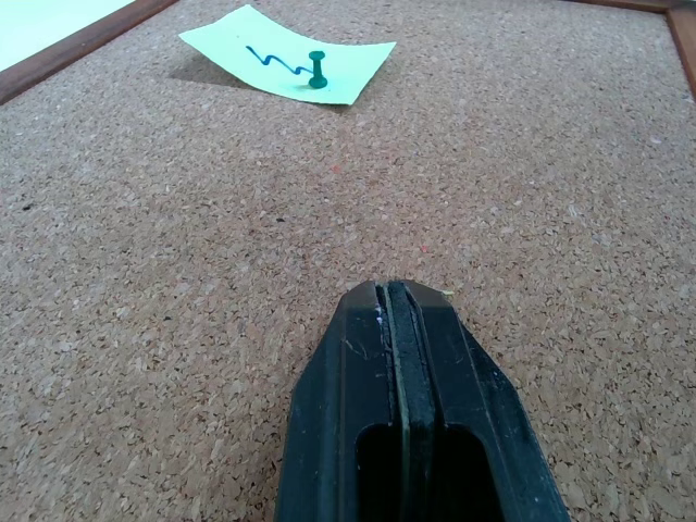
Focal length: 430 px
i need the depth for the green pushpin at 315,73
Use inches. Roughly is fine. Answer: 7 in
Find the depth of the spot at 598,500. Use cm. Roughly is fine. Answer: 8 cm
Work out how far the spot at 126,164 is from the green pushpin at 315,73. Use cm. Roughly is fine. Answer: 8 cm
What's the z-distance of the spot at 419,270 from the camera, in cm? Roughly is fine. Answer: 12 cm
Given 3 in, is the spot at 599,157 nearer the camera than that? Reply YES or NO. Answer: NO
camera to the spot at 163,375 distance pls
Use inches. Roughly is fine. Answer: 4 in
